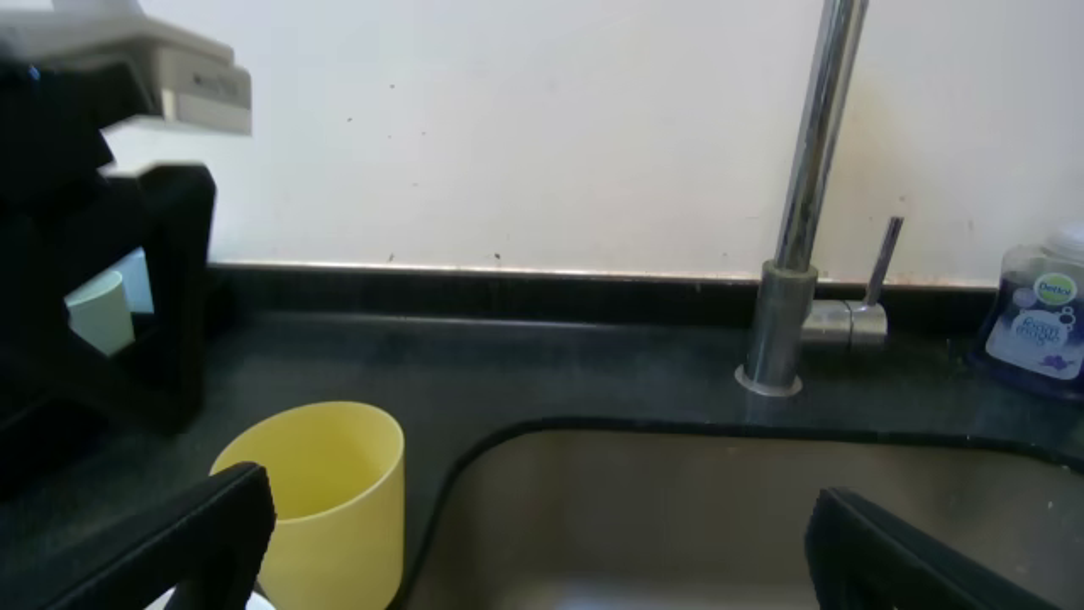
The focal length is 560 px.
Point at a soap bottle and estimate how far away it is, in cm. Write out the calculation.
Pixel: (1028, 346)
Endpoints: (1027, 246), (1027, 388)
Apparent size = 388 - 246 = 142 px
True size ≈ 11.0 cm
Distance from the camera = focal length · true size / apparent size = 560 · 11.0 / 142 = 43.4 cm
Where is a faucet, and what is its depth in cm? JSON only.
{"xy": [796, 321], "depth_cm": 39.2}
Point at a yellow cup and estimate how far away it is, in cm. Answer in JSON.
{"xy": [326, 448], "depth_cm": 26.3}
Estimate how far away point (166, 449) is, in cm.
35.8
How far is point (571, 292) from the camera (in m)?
0.497
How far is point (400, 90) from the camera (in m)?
0.450
